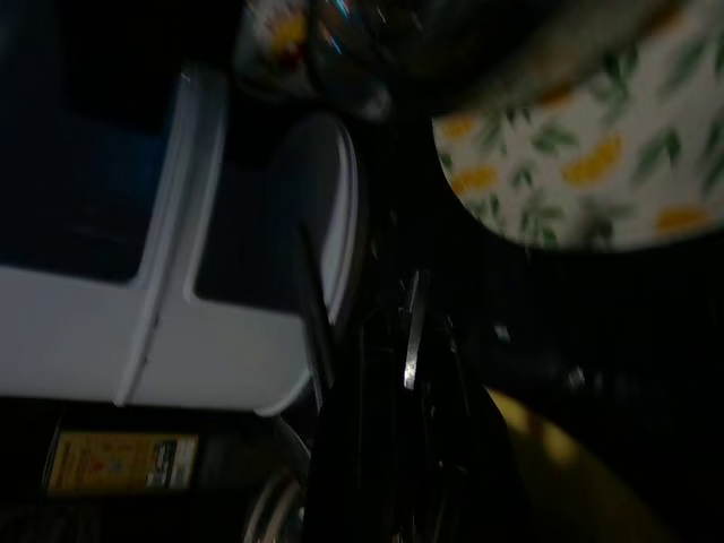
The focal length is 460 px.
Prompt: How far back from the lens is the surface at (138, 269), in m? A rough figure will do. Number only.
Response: 0.22

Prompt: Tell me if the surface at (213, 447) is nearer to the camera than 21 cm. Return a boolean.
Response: false

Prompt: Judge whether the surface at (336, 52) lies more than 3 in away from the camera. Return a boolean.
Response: true

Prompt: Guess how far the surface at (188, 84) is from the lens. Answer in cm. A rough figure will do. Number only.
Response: 24

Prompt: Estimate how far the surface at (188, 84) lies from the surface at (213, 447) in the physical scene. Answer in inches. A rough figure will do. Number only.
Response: 16

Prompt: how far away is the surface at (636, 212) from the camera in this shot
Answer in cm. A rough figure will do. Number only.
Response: 13

